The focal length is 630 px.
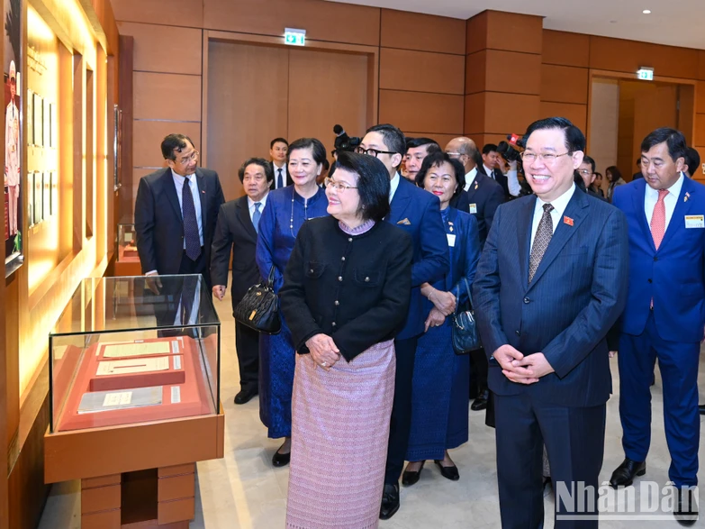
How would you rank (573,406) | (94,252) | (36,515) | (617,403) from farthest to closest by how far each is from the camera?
(94,252) > (617,403) > (36,515) > (573,406)

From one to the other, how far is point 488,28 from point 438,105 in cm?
130

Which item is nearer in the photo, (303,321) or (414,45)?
(303,321)

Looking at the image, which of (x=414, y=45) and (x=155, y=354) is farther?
(x=414, y=45)

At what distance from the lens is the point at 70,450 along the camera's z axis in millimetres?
2146

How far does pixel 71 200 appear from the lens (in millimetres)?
4920

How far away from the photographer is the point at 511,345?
7.12ft

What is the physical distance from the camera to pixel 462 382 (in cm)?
325

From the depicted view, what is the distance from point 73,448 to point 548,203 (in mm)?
1825

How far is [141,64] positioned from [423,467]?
6.74 meters

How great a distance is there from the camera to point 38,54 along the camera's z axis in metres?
3.63

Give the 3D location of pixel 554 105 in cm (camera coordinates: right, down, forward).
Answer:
(328, -258, 1031)

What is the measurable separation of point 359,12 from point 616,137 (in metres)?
5.97

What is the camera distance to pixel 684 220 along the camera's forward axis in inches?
114

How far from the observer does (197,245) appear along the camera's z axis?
4.43 meters

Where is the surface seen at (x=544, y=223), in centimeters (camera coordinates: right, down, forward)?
(66, -14, 218)

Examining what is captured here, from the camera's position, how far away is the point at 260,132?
9124 millimetres

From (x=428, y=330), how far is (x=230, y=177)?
257 inches

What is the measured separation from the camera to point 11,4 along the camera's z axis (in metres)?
2.29

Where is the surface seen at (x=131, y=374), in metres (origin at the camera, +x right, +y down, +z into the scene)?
(-0.79, 0.39, 2.27)

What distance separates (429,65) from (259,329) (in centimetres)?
749

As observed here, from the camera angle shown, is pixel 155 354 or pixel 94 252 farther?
pixel 94 252

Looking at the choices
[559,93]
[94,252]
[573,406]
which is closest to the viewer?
[573,406]
